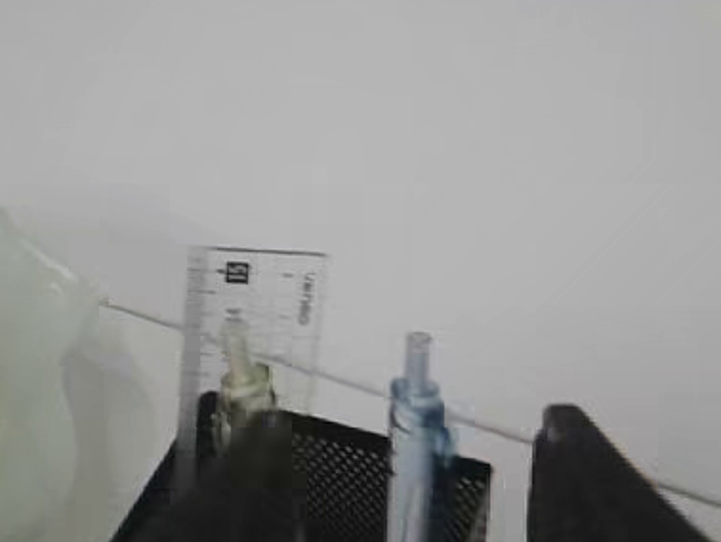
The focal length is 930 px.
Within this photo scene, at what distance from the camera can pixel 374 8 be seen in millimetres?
558

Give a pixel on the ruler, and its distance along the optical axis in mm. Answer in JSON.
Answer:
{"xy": [254, 310], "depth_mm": 207}

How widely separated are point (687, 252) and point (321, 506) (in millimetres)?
228

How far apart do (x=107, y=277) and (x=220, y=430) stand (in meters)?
0.208

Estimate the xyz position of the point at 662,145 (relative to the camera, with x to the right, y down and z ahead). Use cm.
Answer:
(14.8, -6.1, 45.1)

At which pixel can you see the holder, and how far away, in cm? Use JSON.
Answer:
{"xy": [348, 485], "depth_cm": 23.1}

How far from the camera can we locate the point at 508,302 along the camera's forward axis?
0.387 metres

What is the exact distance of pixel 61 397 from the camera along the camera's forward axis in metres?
0.307

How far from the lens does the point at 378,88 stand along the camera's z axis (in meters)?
0.501

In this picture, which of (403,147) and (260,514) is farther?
(403,147)

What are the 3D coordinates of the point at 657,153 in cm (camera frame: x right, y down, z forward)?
(14.5, -5.7, 44.7)

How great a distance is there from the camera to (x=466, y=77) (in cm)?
50.3

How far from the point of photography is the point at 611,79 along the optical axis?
0.492 m

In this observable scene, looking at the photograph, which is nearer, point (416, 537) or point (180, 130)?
point (416, 537)

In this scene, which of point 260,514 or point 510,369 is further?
point 510,369

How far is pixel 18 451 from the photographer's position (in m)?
0.333

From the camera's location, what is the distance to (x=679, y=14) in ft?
1.744

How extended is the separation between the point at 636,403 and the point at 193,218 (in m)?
0.214

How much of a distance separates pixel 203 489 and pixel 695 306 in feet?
1.050

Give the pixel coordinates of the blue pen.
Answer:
(412, 476)
